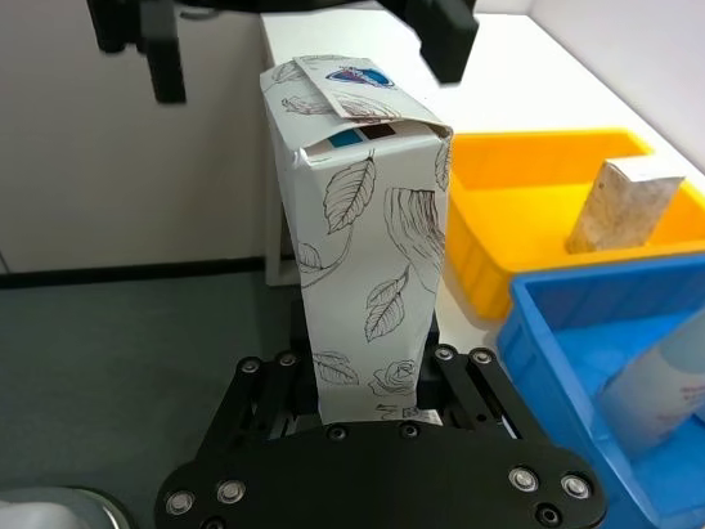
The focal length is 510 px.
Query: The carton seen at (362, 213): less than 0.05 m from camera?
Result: No
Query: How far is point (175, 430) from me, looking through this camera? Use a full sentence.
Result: Looking through the camera, point (175, 430) is about 101.1 cm away.
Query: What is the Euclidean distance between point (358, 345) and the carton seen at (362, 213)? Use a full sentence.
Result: The segment joining point (358, 345) and the carton seen at (362, 213) has a length of 4.4 cm.
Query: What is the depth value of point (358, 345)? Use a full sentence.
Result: The distance between the lens and point (358, 345) is 13.8 cm.
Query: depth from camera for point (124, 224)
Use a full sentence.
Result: Seen from the camera, point (124, 224) lies at a depth of 112.6 cm.
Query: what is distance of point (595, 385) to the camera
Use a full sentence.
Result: Point (595, 385) appears at a camera distance of 39.4 cm.
